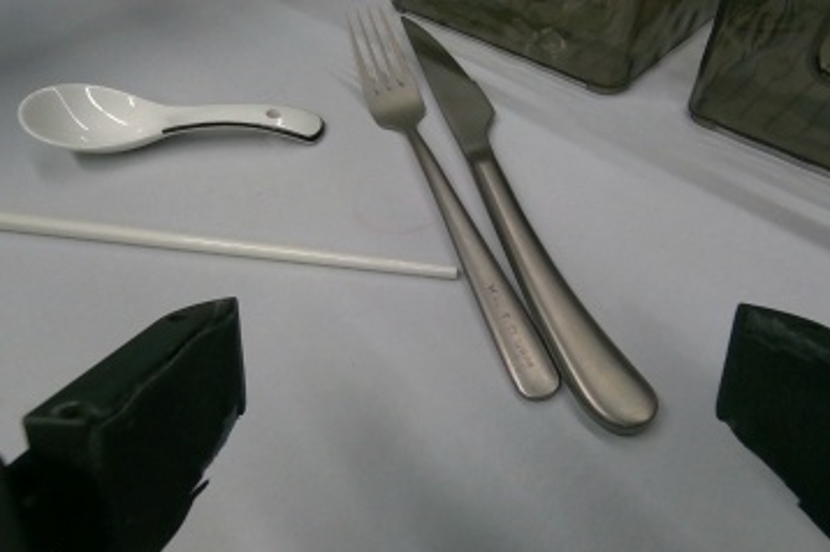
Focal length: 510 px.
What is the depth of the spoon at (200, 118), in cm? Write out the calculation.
True size ≈ 13.0 cm
Opposite edges: (19, 118), (318, 118)
Size in the image = 318 − 19 = 299 px
Distance from the camera = focal length × true size / size in the image = 510 × 13.0 / 299 = 22.2 cm
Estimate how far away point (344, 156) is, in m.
0.209
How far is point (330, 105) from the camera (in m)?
0.232
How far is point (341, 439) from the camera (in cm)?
13.7
